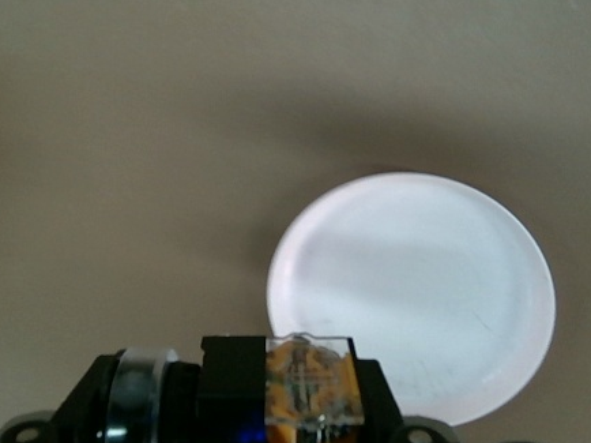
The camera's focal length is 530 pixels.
how far away is the pink plate at (424, 296) from the camera in this shot
Options: 36.9 centimeters | 77.4 centimeters | 162.5 centimeters | 17.6 centimeters
Answer: 36.9 centimeters
how far away is the switch at (289, 406) from the camera in this shot
Options: 12.7 centimeters | 8.8 centimeters
Answer: 12.7 centimeters
how far away is the surface at (411, 330) from the camera in this shot
Options: 25.4 centimeters | 37.7 centimeters | 17.2 centimeters
Answer: 37.7 centimeters
how far away is the surface at (554, 47) from the camera in this shot
Options: 31.0 centimeters | 52.6 centimeters
Answer: 31.0 centimeters
how far away is the surface at (230, 108) from the camera in this shot
Options: 16.7 centimeters | 35.9 centimeters
Answer: 35.9 centimeters
how far away is the surface at (259, 269) from the camera in this shot
Options: 39.0 centimeters | 26.8 centimeters
Answer: 39.0 centimeters
What depth does the camera see the surface at (496, 177) at?
Options: 16.9 centimeters | 33.9 centimeters
Answer: 33.9 centimeters
From the camera, how far is the surface at (233, 265)?
Options: 63.2 centimeters | 101.5 centimeters | 39.3 centimeters | 163.2 centimeters
Answer: 39.3 centimeters
